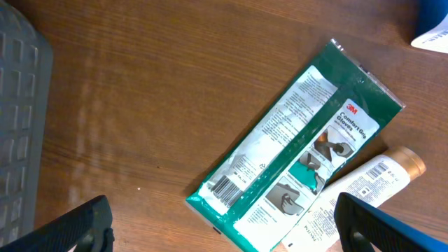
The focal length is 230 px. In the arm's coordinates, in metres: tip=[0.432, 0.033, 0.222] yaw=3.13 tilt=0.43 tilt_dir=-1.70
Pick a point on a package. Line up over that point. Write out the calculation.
Package: at (383, 176)
Going straight down, the gripper lands at: (215, 144)
Offset right in the image ≈ 0.223 m
Offset up in the image ≈ -0.036 m
Image right, in the arm's axes = (cos(yaw), sin(yaw)) = (cos(3.13), sin(3.13)) = (-1.000, 0.012)
Image up, in the arm's axes = (-sin(yaw), cos(yaw)) = (-0.012, -1.000)
Move = offset right × image right + offset up × image up = 0.223 × (-1.000, 0.012) + (-0.036) × (-0.012, -1.000) = (-0.223, 0.039) m
Target = tip + move = (0.432, 0.033) + (-0.223, 0.039) = (0.209, 0.072) m
Length of the move = √((-0.223)² + 0.039²) = 0.226 m
Lined up to begin with (within 0.02 m)? 0.226 ≥ 0.02, so no
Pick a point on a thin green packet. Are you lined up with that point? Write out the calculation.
Thin green packet: at (333, 108)
Going straight down, the gripper lands at: (215, 144)
Offset right in the image ≈ 0.164 m
Offset up in the image ≈ 0.053 m
Image right, in the arm's axes = (cos(yaw), sin(yaw)) = (cos(3.13), sin(3.13)) = (-1.000, 0.012)
Image up, in the arm's axes = (-sin(yaw), cos(yaw)) = (-0.012, -1.000)
Move = offset right × image right + offset up × image up = 0.164 × (-1.000, 0.012) + 0.053 × (-0.012, -1.000) = (-0.165, -0.051) m
Target = tip + move = (0.432, 0.033) + (-0.165, -0.051) = (0.267, -0.018) m
Length of the move = √((-0.165)² + (-0.051)²) = 0.173 m
Lined up (within 0.02 m)? 0.173 ≥ 0.02, so no
